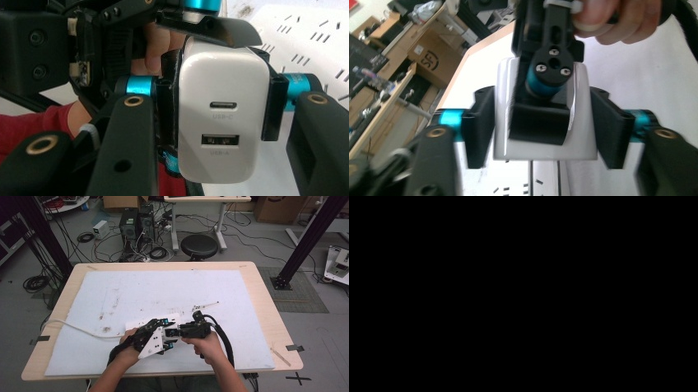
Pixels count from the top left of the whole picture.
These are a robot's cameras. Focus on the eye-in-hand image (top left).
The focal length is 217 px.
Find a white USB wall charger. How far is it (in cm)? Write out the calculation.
Pixel: (223, 118)
Edges: (208, 183), (229, 48)
Apparent size = sqrt((229 - 208)**2 + (183 - 48)**2) = 137 px
Real size ~ 5.8 cm
Distance = focal length * real size / apparent size = 217 * 5.8 / 137 = 9.2 cm
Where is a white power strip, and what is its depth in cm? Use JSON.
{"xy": [343, 52], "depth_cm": 15.9}
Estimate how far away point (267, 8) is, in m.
0.260
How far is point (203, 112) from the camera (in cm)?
8.5
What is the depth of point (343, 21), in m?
0.175
